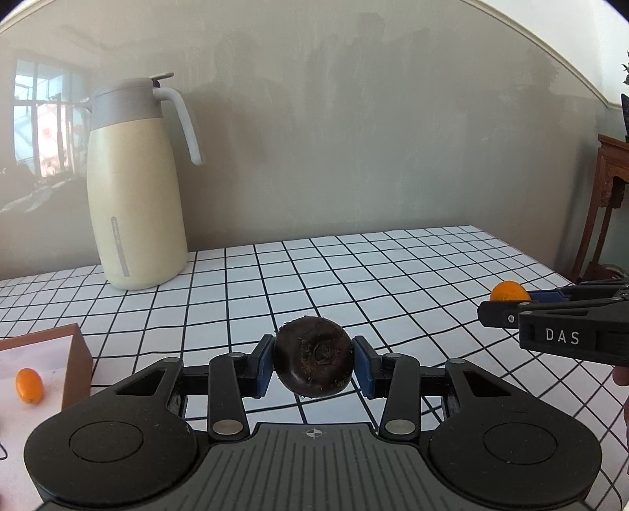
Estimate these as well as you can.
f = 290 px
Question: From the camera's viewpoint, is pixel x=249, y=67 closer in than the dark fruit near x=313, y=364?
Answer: No.

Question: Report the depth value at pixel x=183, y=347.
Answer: 258mm.

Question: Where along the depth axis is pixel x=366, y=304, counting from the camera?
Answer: 329mm.

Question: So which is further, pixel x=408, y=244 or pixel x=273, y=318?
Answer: Pixel x=408, y=244.

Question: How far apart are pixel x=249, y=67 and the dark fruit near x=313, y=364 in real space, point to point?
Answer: 457mm.

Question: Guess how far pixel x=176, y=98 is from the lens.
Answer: 281mm.

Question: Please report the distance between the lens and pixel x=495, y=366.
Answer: 229mm.

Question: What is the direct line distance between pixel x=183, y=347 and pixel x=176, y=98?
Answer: 286mm.

